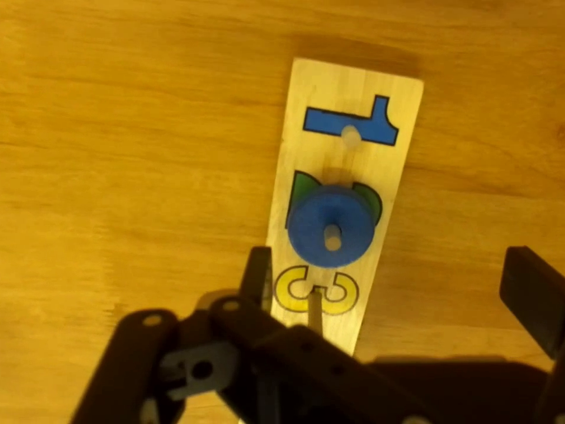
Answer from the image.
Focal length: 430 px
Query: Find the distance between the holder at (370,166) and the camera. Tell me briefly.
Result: About 19 centimeters.
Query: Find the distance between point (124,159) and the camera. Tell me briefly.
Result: About 20 centimeters.
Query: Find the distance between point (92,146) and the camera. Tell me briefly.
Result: About 20 centimeters.
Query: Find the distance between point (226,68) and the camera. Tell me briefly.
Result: About 18 centimeters.
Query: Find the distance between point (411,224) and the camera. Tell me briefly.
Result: About 20 centimeters.
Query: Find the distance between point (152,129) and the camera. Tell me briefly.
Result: About 19 centimeters.
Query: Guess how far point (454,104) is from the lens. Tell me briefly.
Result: Roughly 18 centimeters.
